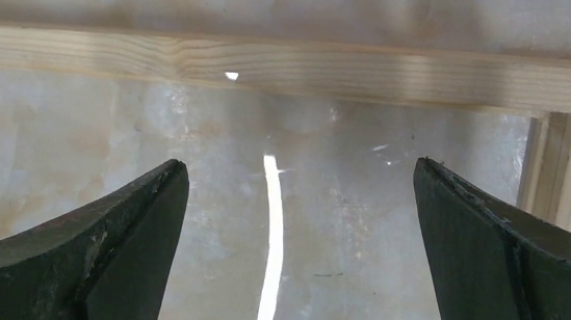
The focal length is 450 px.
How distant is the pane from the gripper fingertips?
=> 14.5 centimetres
